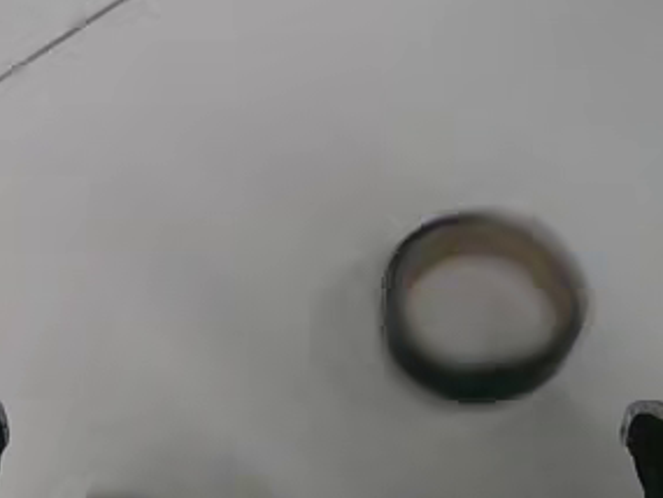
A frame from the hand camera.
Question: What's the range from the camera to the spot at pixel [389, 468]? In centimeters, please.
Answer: 17.5 centimeters

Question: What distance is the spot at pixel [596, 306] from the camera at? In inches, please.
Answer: 7.7 inches

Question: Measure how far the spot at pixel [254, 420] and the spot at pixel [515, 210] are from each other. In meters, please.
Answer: 0.076 meters

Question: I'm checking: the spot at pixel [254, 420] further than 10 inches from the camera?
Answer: no

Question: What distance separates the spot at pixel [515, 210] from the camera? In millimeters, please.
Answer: 211 millimeters

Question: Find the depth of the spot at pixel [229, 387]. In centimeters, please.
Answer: 18.6 centimeters

